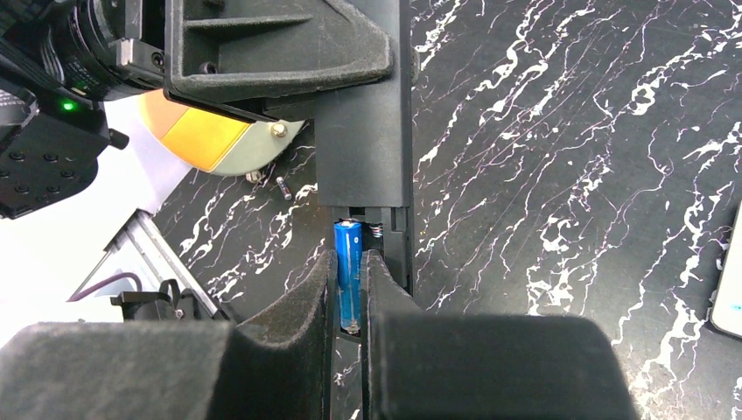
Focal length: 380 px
How far forward until the jaws are level with the white remote at (722, 311)? -> 55 mm.
whats the distance gripper tips -> the blue battery at (348, 241) -> About 12 mm.
Test item: indicate whether the white remote at (722, 311) is located left or right of the gripper. -> From what I can see, right.
